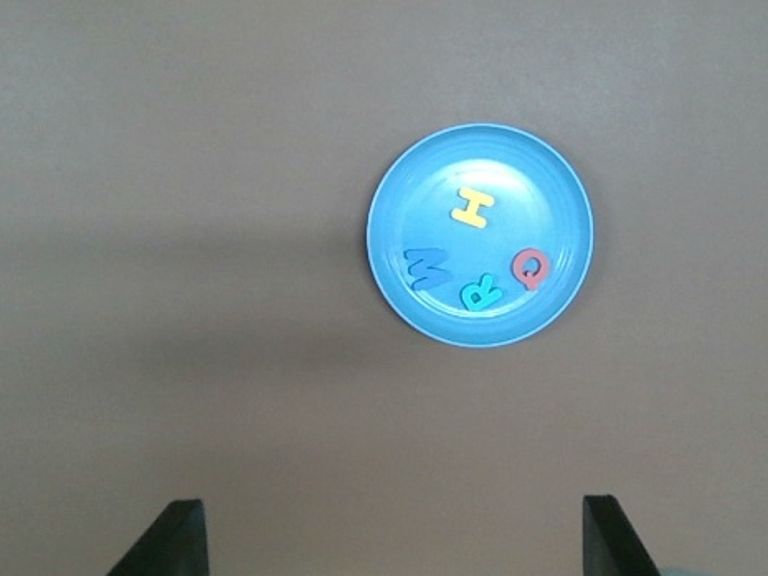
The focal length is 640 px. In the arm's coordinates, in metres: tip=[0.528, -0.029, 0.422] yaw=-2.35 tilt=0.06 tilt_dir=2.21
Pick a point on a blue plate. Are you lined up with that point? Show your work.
Blue plate: pixel (479, 217)
Going straight down, the gripper lands at: (425, 257)
Error right in the picture ≈ 0.048 m
Error up in the picture ≈ 0.036 m
Picture right, in the arm's axes = (cos(yaw), sin(yaw)) = (cos(-2.35), sin(-2.35)) = (-0.703, -0.711)
Picture up, in the arm's axes = (-sin(yaw), cos(yaw)) = (0.711, -0.703)
Move = error right * picture right + error up * picture up = 0.048 * (-0.703, -0.711) + 0.036 * (0.711, -0.703) = (-0.008, -0.059) m
Goal = tip + move = (0.528, -0.029) + (-0.008, -0.059) = (0.520, -0.088) m
Length of the move = sqrt((-0.008)^2 + (-0.059)^2) = 0.060 m
Lined up (within 0.02 m)? 0.060 >= 0.02, so no
